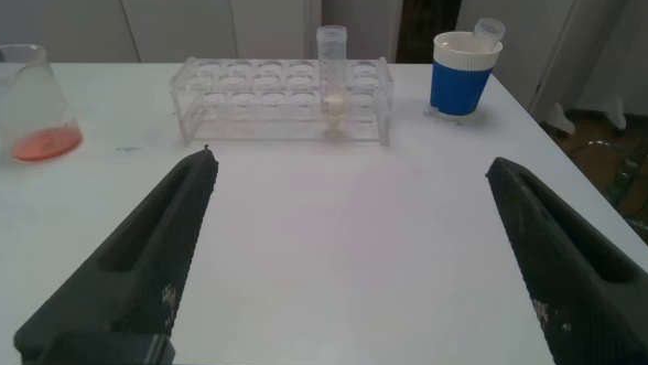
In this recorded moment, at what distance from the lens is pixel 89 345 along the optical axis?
0.061 m

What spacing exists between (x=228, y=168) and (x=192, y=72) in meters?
0.125

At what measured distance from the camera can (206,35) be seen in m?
1.326

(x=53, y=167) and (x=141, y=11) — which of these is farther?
(x=141, y=11)

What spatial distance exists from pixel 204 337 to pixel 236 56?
4.279ft

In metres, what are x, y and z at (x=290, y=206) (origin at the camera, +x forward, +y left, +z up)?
(0.335, 0.031, -0.023)

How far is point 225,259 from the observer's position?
0.289m

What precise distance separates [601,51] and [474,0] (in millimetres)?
730

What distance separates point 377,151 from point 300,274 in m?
0.181

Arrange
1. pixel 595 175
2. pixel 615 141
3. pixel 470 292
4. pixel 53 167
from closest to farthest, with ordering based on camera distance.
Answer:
pixel 470 292
pixel 53 167
pixel 595 175
pixel 615 141

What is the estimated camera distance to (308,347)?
234 mm

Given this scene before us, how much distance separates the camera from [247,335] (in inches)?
9.50

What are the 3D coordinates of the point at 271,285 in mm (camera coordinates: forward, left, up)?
(271, 40, -78)

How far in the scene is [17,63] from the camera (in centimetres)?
36.5

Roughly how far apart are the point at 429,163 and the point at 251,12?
3.414 ft

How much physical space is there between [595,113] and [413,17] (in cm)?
149.1

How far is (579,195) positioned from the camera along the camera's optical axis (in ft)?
1.141

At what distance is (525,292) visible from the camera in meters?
0.266

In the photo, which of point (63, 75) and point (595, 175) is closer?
point (63, 75)

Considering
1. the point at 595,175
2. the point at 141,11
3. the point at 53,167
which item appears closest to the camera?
the point at 53,167

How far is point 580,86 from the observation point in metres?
1.706

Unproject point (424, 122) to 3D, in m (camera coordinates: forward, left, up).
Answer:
(0.450, -0.127, 0.075)

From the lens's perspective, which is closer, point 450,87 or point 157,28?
point 450,87
